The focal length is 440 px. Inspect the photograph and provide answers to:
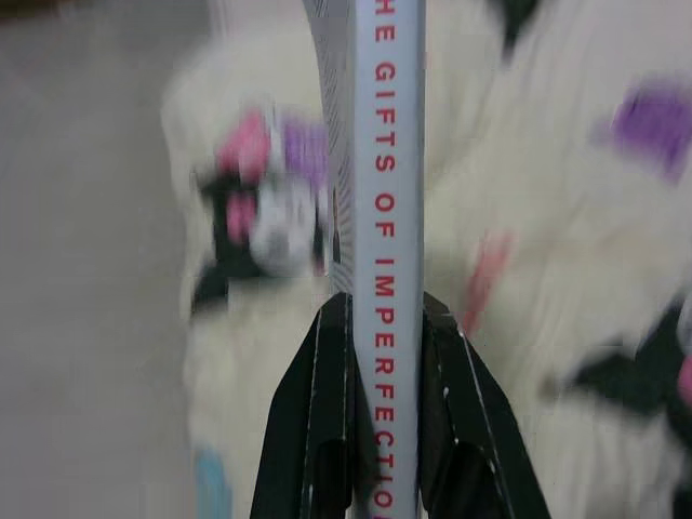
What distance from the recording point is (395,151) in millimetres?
77

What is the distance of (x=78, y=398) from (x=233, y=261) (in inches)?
24.97

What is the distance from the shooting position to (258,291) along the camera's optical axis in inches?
16.29

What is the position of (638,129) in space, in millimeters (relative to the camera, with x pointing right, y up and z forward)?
(323, 145, 493)

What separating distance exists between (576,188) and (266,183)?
326 mm

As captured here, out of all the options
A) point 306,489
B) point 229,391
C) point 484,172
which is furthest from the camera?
point 484,172

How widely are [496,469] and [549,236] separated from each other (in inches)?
16.47

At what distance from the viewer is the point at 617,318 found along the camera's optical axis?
38.0 cm

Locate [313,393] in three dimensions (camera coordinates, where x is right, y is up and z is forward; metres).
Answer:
(-0.006, -0.021, 0.070)

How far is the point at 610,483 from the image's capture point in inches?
11.66

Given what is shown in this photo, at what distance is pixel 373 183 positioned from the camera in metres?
0.077

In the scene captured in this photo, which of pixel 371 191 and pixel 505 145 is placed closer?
pixel 371 191

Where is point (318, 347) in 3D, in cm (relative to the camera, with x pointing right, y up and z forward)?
(-0.5, -1.6, 7.9)

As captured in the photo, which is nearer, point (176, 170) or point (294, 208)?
point (294, 208)

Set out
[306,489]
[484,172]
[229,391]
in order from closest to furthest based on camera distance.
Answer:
[306,489] → [229,391] → [484,172]

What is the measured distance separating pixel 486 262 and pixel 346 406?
37.9cm

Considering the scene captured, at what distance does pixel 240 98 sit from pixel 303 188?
0.179m

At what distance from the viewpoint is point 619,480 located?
29.7 centimetres

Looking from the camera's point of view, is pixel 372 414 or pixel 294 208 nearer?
pixel 372 414

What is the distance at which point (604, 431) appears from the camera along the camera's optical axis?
0.317 metres

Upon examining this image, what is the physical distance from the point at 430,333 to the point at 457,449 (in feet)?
0.071

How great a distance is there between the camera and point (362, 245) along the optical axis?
0.077m

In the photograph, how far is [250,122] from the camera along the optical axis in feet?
1.738
